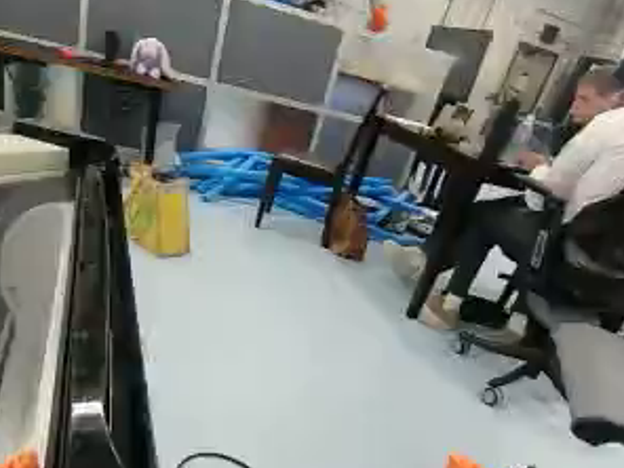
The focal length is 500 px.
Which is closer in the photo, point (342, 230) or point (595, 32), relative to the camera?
point (342, 230)

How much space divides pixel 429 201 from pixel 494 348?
7.194ft

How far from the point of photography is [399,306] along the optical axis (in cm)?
262.4

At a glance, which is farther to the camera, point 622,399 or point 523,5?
point 523,5

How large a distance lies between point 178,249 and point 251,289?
0.428 metres

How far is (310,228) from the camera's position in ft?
11.294

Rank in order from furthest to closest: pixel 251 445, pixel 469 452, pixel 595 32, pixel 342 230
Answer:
pixel 595 32 → pixel 342 230 → pixel 469 452 → pixel 251 445

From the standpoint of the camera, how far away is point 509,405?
1.981 m

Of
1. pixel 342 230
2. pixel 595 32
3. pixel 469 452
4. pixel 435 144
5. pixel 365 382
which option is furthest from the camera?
pixel 595 32

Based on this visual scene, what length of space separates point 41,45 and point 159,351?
235.9cm

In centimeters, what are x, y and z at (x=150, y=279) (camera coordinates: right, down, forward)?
(-69.6, 19.0, 212.2)

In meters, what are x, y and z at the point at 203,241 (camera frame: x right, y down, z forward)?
(-0.583, 0.041, 2.701)

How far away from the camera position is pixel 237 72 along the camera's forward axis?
373.6 cm

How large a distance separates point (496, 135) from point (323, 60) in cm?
197.0

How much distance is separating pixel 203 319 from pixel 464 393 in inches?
41.88

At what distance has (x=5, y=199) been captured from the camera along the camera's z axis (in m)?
0.532

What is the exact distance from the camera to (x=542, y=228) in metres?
1.990

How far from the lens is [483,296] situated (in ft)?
8.998

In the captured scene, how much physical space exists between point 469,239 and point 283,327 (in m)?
0.980

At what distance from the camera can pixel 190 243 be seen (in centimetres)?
262.6

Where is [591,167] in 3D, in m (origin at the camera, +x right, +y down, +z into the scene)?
(0.922, -0.199, 1.912)

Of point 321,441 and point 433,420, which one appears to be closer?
point 321,441

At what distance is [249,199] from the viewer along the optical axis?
12.046 feet
